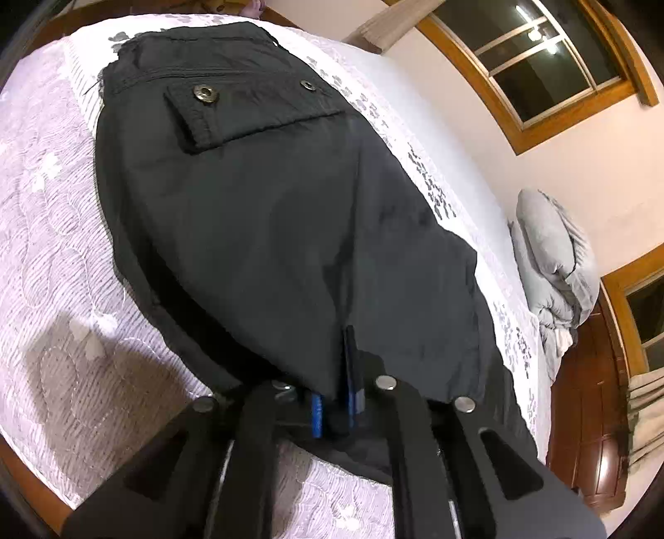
Please determine how far apart the black pants at pixel (265, 215) and the grey folded duvet at pixel (551, 273) are.
(A) 24.3 inches
(B) 52.5 inches
Answer: (B)
Along the viewing direction, how far away is the black pants at pixel (265, 215)?
(A) 2.8 inches
(B) 8.3 inches
(C) 14.3 inches
(D) 4.8 inches
Answer: (D)
Looking at this photo, what's the depth of the grey folded duvet at pixel (551, 273)?
(A) 16.1 inches
(B) 35.4 inches
Answer: (B)
What's the distance to point (482, 137) from the camera position?
(A) 32.6 inches
(B) 62.5 inches
(C) 8.9 inches
(D) 17.0 inches
Answer: (B)
